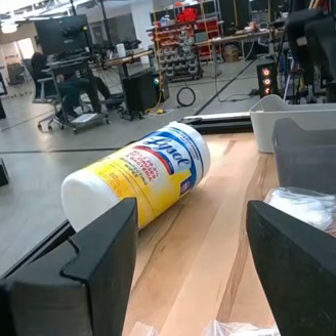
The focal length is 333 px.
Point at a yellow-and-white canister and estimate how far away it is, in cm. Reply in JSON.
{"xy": [138, 172], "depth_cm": 42.9}
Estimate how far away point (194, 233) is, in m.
0.45
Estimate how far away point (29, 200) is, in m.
2.67
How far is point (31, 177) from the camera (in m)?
3.11
